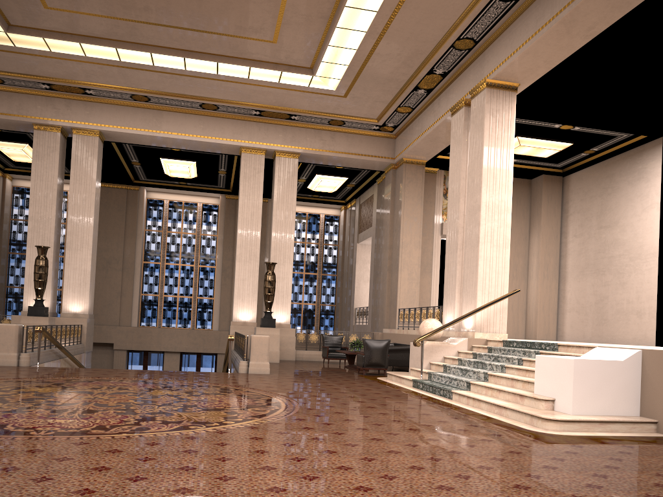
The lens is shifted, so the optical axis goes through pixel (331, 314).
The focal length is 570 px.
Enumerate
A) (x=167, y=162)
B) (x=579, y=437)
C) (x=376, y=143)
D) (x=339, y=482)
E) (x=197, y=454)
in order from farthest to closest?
(x=167, y=162) → (x=376, y=143) → (x=579, y=437) → (x=197, y=454) → (x=339, y=482)

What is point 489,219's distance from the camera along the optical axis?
11.8m

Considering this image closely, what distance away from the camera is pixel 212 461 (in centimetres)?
424

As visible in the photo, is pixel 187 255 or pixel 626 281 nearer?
pixel 626 281

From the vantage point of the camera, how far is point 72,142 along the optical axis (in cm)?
1622

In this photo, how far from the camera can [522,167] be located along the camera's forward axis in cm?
1822

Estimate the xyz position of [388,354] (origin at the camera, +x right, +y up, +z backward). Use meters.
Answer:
(1.42, -1.00, -14.16)

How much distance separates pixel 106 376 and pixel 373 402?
16.0ft

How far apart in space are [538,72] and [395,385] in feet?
22.5

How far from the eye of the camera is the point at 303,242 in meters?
25.0

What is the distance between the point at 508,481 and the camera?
4095 mm

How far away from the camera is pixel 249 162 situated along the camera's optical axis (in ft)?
56.6

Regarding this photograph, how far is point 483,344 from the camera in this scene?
38.5ft

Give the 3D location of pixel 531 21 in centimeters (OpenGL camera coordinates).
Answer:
(363, 533, -1038)

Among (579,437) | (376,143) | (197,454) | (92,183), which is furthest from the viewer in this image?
(376,143)

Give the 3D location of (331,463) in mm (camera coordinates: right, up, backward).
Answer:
(-2, -1145, -4360)

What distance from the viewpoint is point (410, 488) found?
3783mm

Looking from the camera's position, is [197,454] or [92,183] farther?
[92,183]

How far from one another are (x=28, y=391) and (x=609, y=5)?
10.4 metres

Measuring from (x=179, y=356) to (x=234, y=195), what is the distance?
23.0ft

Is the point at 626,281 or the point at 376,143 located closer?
the point at 626,281

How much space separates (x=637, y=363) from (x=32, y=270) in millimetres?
15199

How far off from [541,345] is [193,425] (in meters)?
6.49
